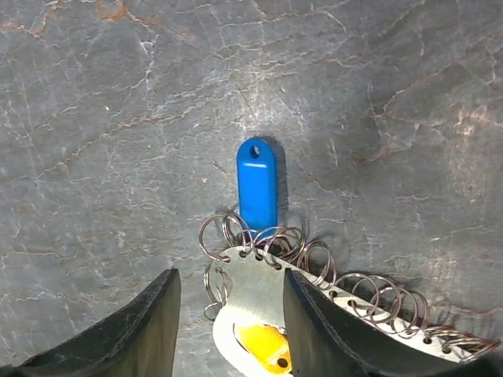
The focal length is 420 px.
Prompt: Judging by the image, which way, down or up, should the blue tag near (x=254, y=158) go to reach the yellow-capped key near (x=260, y=339)?
Response: down

Prompt: With an aperture of 3.2 cm, is the gripper wide enough for the blue tag near (x=254, y=158)? Yes or no?
Response: yes

